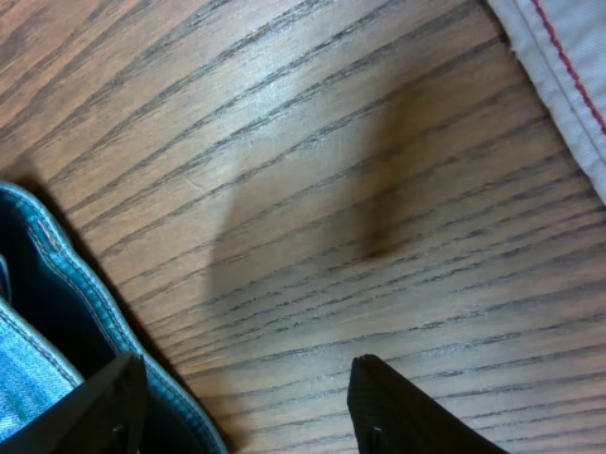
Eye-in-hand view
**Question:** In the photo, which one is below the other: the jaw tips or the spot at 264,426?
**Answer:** The spot at 264,426 appears below the jaw tips in the photo.

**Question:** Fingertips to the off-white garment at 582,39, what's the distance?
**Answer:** Straight-line range from the fingertips to the off-white garment at 582,39: 101 mm.

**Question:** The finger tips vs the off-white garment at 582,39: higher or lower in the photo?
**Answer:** In the photo, the finger tips appear lower than the off-white garment at 582,39.

